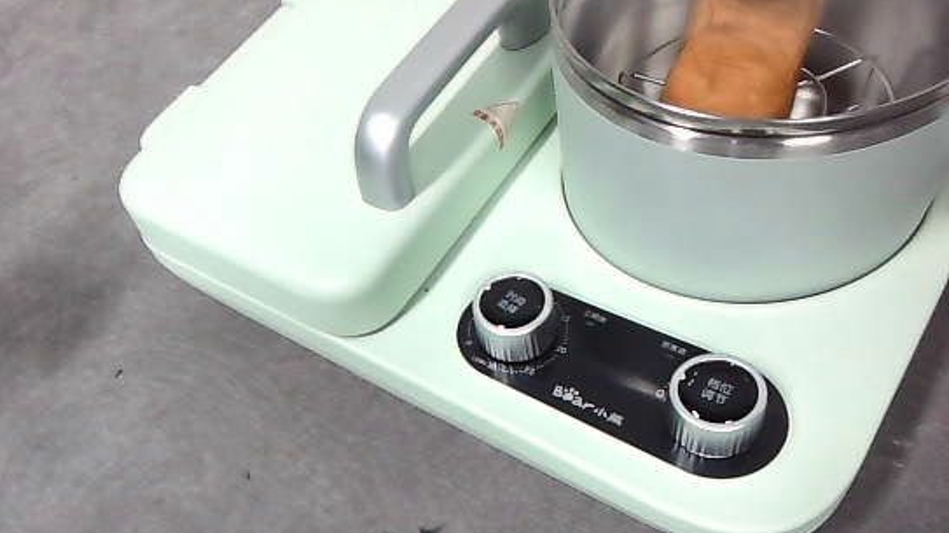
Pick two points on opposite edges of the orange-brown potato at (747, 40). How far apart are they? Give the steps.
Actual size ≈ 4.4 cm
Edges: (687, 20), (803, 59)
Size in the image = √((803 - 687)² + (59 - 20)²) = 122 px
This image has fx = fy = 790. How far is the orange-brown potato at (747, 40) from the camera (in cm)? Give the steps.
Distance = focal length · actual size / size in the image = 790 · 4.4 / 122 = 28.5 cm
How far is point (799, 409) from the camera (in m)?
0.290
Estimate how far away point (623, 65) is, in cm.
32.6
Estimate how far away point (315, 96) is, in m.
0.391
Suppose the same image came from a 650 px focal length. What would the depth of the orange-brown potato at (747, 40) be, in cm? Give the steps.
Distance = focal length · actual size / size in the image = 650 · 4.4 / 122 = 23.4 cm
